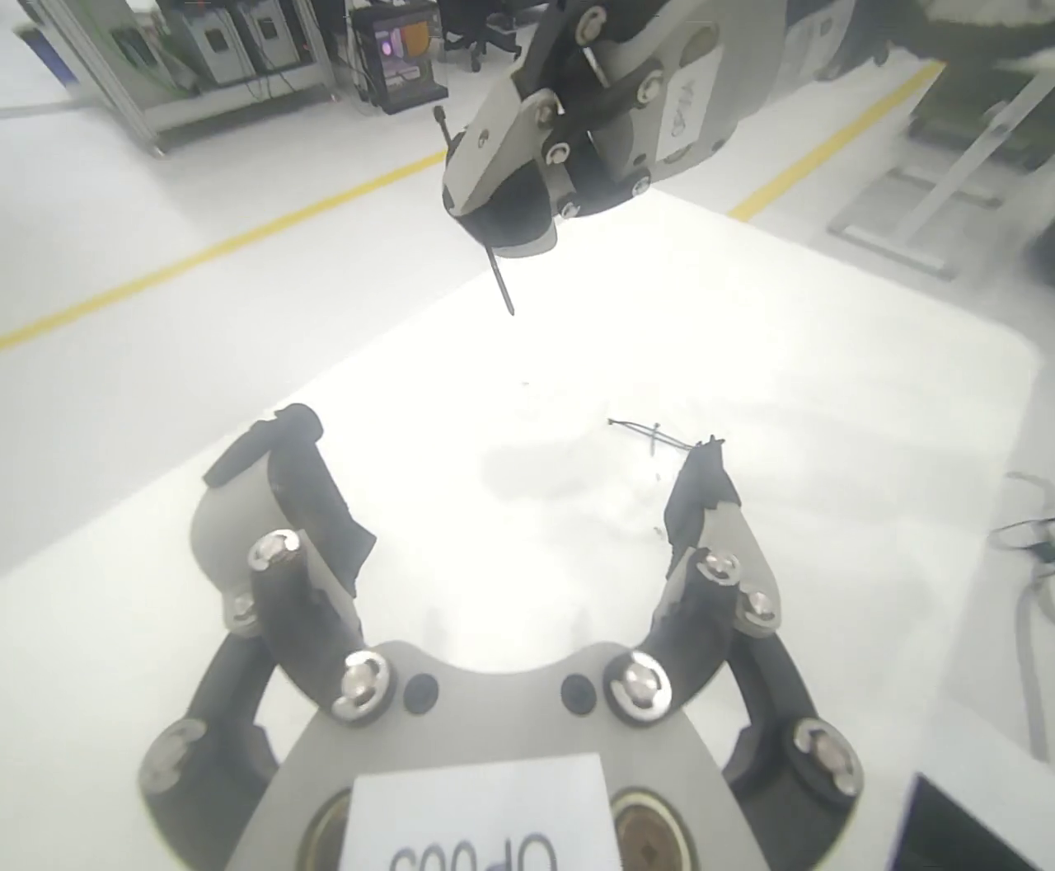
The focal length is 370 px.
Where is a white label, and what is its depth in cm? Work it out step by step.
Location: (480, 813)
Edges: (348, 812), (610, 812)
Span in pixels = 610 - 348 = 262 px
Real span ≈ 3.4 cm
Distance = focal length · real span / span in pixels = 370 · 3.4 / 262 = 4.8 cm
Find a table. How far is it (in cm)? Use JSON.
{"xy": [825, 371], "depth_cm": 42.4}
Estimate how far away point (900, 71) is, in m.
2.65
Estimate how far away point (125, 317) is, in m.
1.49
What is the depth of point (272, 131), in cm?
230.1
